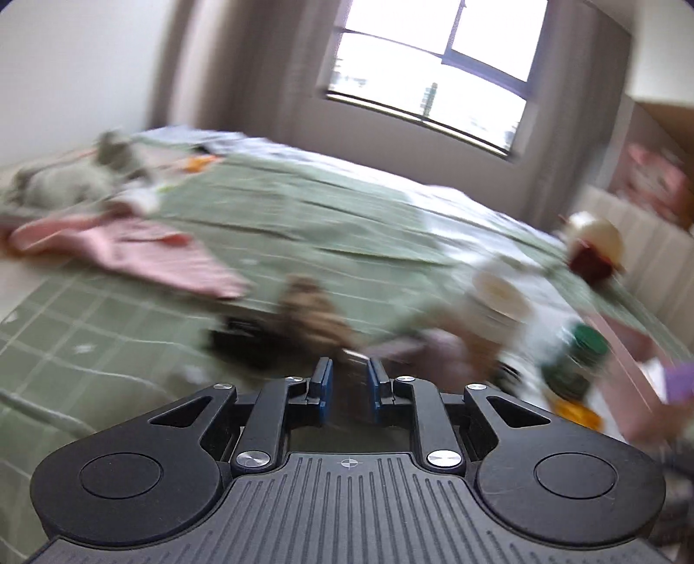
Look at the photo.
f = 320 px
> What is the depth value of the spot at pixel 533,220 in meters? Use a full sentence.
In camera coordinates, the spot at pixel 533,220 has a depth of 1.995 metres.
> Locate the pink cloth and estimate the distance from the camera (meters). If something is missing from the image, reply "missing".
143,251, 0.313 metres
